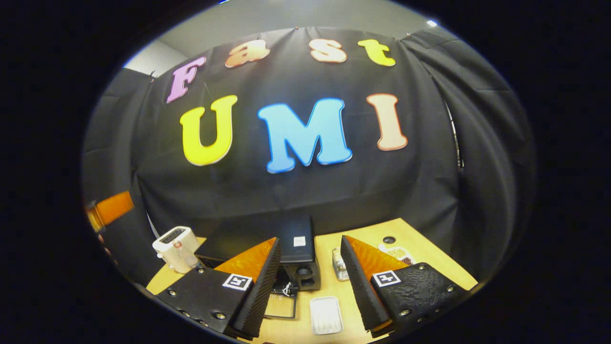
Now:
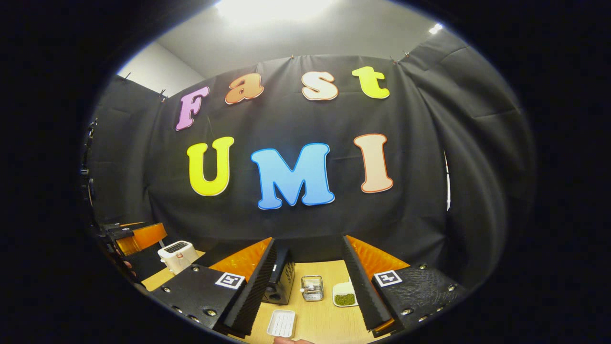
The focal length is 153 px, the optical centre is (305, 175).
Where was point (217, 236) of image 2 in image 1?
[219, 214]
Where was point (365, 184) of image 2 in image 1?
[381, 141]
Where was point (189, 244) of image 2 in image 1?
[187, 230]
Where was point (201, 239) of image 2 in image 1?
[201, 220]
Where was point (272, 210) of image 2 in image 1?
[284, 173]
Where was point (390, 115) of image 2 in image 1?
[398, 80]
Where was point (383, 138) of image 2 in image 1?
[394, 99]
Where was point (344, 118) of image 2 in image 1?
[355, 78]
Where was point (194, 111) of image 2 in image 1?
[188, 80]
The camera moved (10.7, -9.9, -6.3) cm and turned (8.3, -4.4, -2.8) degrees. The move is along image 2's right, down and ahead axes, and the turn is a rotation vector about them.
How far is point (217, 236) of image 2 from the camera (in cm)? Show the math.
Match in image 1: (219, 214)
Lens distortion: too large to triangulate
Depth ≈ 64.4 cm
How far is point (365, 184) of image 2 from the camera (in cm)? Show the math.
Match in image 1: (381, 141)
Lens distortion: too large to triangulate
Depth ≈ 60.3 cm
